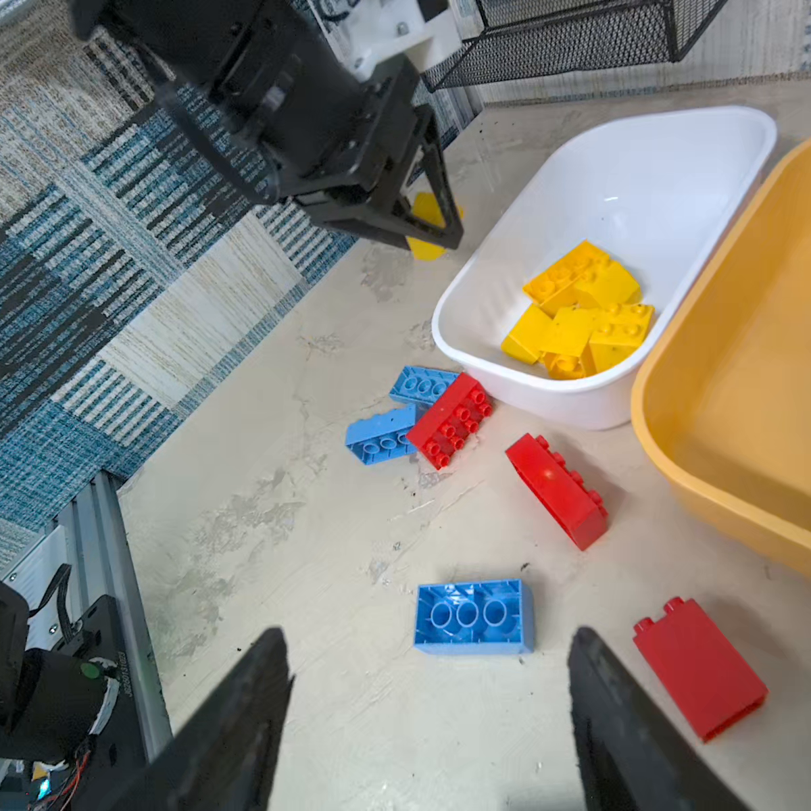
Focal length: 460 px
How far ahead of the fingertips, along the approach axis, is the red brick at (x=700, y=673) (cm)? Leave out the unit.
6.0

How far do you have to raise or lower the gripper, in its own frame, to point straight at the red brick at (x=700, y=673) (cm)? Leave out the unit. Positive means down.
9.0

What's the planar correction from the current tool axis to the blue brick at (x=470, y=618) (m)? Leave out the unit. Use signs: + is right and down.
(0.023, 0.134)

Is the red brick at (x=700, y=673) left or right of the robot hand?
right

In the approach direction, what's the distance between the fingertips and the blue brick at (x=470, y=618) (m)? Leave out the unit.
0.122

